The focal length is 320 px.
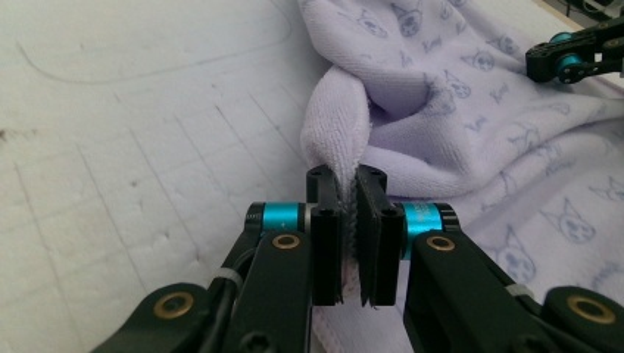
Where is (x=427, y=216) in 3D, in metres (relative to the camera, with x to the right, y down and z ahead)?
(0.029, 0.010, 0.081)

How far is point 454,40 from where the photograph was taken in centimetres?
23.6

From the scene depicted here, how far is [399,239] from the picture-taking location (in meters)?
0.077

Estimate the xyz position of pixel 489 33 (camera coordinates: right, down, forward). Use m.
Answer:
(0.146, -0.119, 0.262)

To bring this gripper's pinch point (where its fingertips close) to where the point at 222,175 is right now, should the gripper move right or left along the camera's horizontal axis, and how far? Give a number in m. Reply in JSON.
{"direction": "left", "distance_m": 0.047}

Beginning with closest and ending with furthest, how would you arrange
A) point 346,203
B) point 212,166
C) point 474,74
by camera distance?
point 346,203
point 212,166
point 474,74

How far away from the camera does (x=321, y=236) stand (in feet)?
0.257

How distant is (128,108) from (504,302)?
0.502 feet

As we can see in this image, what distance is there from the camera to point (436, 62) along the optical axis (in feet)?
0.719

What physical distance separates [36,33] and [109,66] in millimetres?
39

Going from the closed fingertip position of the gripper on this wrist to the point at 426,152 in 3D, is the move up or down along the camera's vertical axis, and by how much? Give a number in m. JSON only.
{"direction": "up", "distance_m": 0.019}

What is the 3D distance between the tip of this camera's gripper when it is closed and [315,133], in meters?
0.025

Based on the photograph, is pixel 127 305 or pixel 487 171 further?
pixel 487 171

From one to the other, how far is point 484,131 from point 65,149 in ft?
0.681

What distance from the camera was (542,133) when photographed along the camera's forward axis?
19.3 cm

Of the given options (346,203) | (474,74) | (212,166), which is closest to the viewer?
(346,203)

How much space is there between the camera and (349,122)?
0.126 metres

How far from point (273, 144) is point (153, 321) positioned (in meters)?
0.107

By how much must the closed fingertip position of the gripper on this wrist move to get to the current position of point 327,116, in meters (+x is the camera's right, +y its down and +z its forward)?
(-0.004, -0.031, 0.012)

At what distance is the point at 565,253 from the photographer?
16.0cm

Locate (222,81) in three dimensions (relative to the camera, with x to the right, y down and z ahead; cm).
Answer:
(-4.6, -4.9, 16.6)

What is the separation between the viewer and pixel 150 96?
149mm

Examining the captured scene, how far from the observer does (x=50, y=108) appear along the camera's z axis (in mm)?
132

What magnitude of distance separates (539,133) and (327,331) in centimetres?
18.0

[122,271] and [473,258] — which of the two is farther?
[122,271]

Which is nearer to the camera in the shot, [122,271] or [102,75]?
[122,271]

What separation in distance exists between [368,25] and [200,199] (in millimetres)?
146
